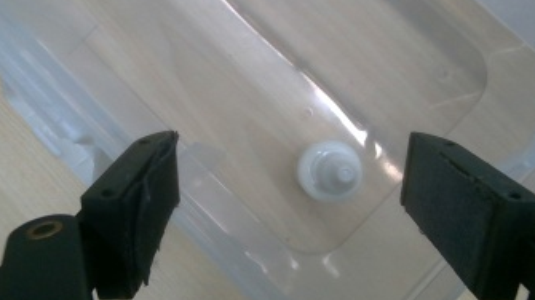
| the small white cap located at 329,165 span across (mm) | 40 |
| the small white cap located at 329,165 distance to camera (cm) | 21.9 |
